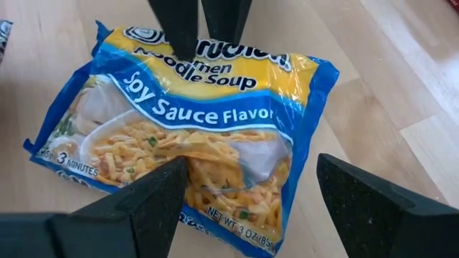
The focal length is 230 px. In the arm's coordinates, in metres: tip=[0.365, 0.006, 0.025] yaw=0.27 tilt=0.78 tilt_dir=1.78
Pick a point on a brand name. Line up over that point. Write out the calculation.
Brand name: pixel (214, 55)
Where the gripper would land: (251, 168)
Gap right in the picture: about -0.019 m
Gap up in the picture: about 0.061 m
Picture right, in the arm's axes = (cos(yaw), sin(yaw)) = (cos(0.27), sin(0.27)) = (0.964, 0.267)
Picture up, in the arm's axes = (-sin(yaw), cos(yaw)) = (-0.267, 0.964)
Move = gap right * picture right + gap up * picture up = -0.019 * (0.964, 0.267) + 0.061 * (-0.267, 0.964) = (-0.035, 0.054) m
New position = tip + move = (0.365, 0.006) + (-0.035, 0.054) = (0.330, 0.060) m
Length of the move = sqrt((-0.035)^2 + 0.054^2) = 0.064 m
Lined up to begin with (within 0.02 m)? 0.064 >= 0.02, so no
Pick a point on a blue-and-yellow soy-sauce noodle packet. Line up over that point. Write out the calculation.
Blue-and-yellow soy-sauce noodle packet: pixel (193, 136)
Where the gripper would land: (251, 168)
Gap right in the picture: about -0.027 m
Gap up in the picture: about 0.014 m
Picture right, in the arm's axes = (cos(yaw), sin(yaw)) = (cos(0.27), sin(0.27)) = (0.964, 0.267)
Picture up, in the arm's axes = (-sin(yaw), cos(yaw)) = (-0.267, 0.964)
Move = gap right * picture right + gap up * picture up = -0.027 * (0.964, 0.267) + 0.014 * (-0.267, 0.964) = (-0.030, 0.006) m
New position = tip + move = (0.365, 0.006) + (-0.030, 0.006) = (0.335, 0.012) m
Length of the move = sqrt((-0.030)^2 + 0.006^2) = 0.031 m
Lined up to begin with (within 0.02 m)? 0.031 >= 0.02, so no
